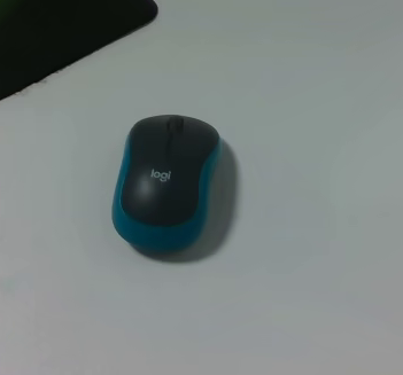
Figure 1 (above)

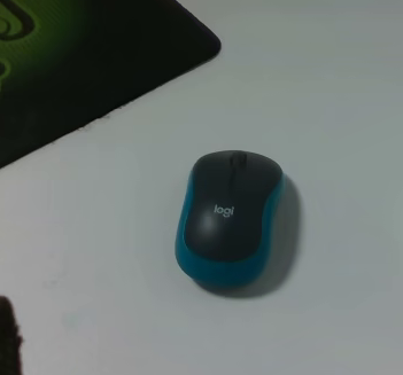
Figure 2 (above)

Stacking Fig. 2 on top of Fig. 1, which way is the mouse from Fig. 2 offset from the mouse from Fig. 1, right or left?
Right.
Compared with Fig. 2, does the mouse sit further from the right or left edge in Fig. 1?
Right.
